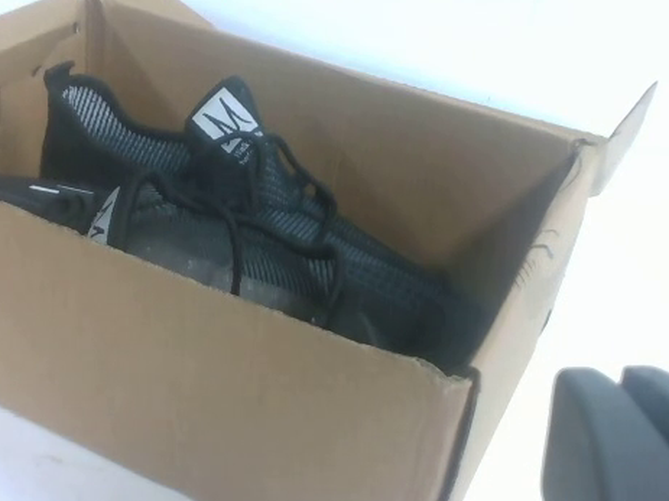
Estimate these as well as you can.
Identify the one closer to the camera: point (x=334, y=303) or point (x=266, y=109).
=> point (x=334, y=303)
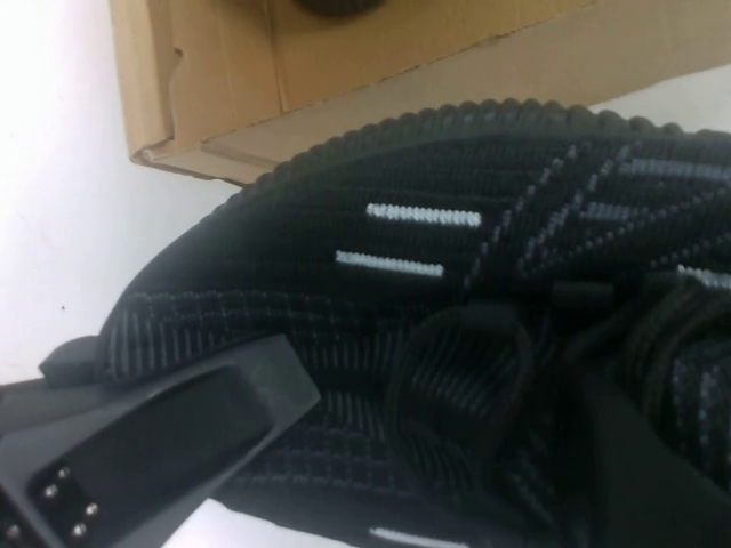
Identify the one closer to the camera: point (x=129, y=274) or point (x=655, y=458).
=> point (x=655, y=458)
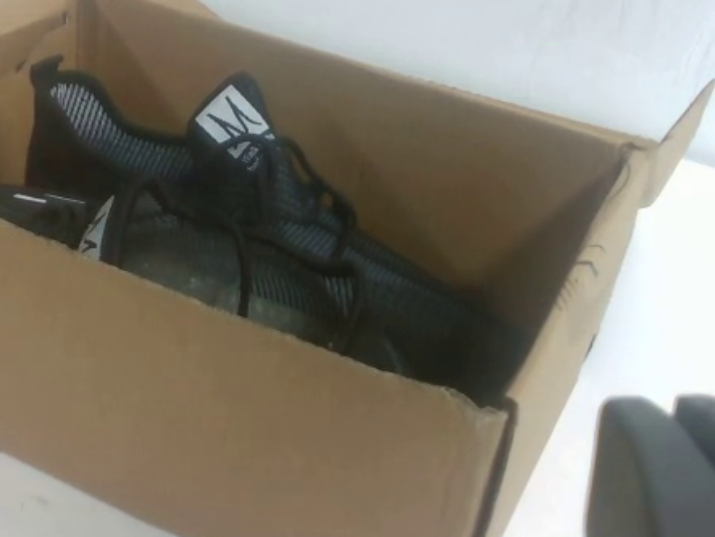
Identify the one closer to the camera: point (x=226, y=50) or the box located at (x=162, y=421).
=> box located at (x=162, y=421)
